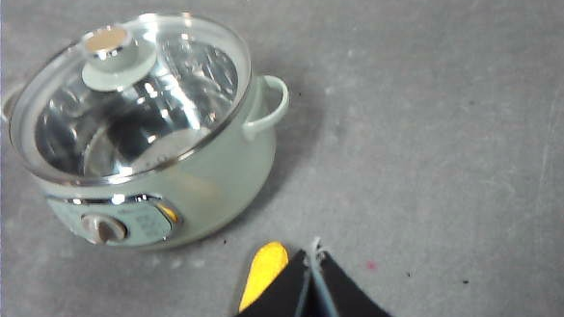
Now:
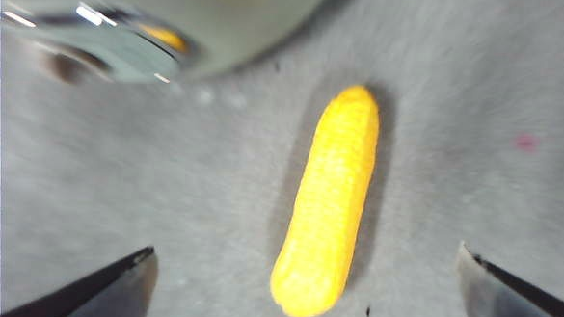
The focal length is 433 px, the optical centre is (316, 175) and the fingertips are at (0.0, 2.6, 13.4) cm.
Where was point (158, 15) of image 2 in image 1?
[168, 199]
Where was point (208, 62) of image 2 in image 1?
[187, 232]
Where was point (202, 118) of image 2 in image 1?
[174, 277]
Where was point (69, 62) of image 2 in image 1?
[105, 228]
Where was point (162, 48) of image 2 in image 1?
[166, 218]
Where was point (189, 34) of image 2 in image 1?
[181, 212]
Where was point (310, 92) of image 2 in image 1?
[246, 253]
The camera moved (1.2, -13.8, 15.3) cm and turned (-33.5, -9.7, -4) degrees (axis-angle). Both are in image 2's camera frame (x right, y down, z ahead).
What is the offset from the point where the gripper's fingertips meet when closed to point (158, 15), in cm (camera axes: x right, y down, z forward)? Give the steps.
Same point in image 1: (168, 199)
Lens distortion: small
Corrected for the turn = (168, 199) rotated by (33.5, 9.7, 4) degrees = (240, -83)
Shift in y = -83 - 15 = -98 px
Pixels from centre = -83 - 175 = -258 px
Depth = (focal length · move down - pixels from centre · move ahead) / shift = (433 · (-13.8) - (-258) · 15.3) / (-98) = (-5975.4 - (-3947.4)) / (-98) = -2028 / (-98) = 20.7 cm
Right of the camera = (x - centre x) · depth / focal length = (158 - 316) · 20.7 / 433 = -7.6 cm
Down from the camera = (y - centre y) · depth / focal length = (15 - 175) · 20.7 / 433 = -7.6 cm
Offset = (right, down, depth) - fingertips = (-7.6, -7.6, 20.7) - (0.0, 2.6, 13.4) = (-7.6, -10.2, 7.3) cm
Would the fingertips close on that exact spot? no
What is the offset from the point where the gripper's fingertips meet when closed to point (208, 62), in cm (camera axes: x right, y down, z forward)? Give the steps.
Same point in image 1: (187, 232)
Lens distortion: small
Corrected for the turn = (187, 232) rotated by (33.5, 9.7, 4) degrees = (262, -41)
Shift in y = -41 - 62 = -103 px
Pixels from centre = -41 - 175 = -216 px
Depth = (focal length · move down - pixels from centre · move ahead) / shift = (433 · (-13.8) - (-216) · 15.3) / (-103) = (-5975.4 - (-3304.8)) / (-103) = -2670.6 / (-103) = 25.9 cm
Right of the camera = (x - centre x) · depth / focal length = (208 - 316) · 25.9 / 433 = -6.5 cm
Down from the camera = (y - centre y) · depth / focal length = (62 - 175) · 25.9 / 433 = -6.8 cm
Offset = (right, down, depth) - fingertips = (-6.5, -6.8, 25.9) - (0.0, 2.6, 13.4) = (-6.5, -9.4, 12.5) cm
Would the fingertips close on that exact spot? no
